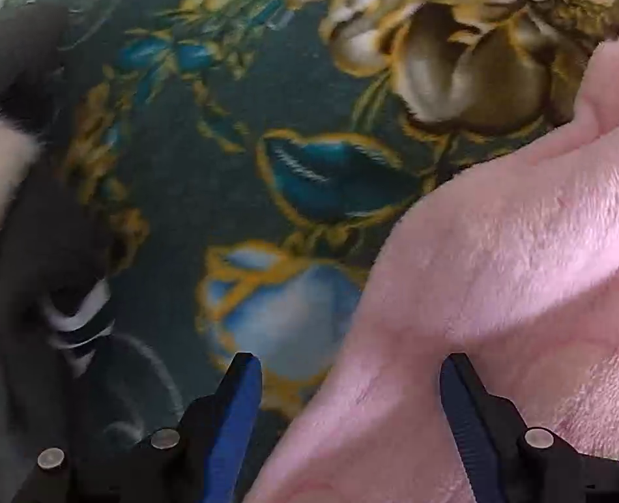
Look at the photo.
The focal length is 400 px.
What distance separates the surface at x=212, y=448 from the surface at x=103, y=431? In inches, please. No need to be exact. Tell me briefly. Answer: Around 5 in, point to point.
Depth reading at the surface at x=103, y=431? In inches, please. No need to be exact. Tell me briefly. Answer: Maybe 7 in.
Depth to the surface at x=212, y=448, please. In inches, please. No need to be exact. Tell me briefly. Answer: Roughly 3 in from the viewpoint.
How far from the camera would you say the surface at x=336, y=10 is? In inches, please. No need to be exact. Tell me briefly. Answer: Looks like 6 in.
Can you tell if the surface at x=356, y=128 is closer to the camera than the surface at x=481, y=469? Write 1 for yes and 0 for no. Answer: 0
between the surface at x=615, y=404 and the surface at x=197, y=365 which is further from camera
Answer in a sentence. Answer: The surface at x=197, y=365 is further.
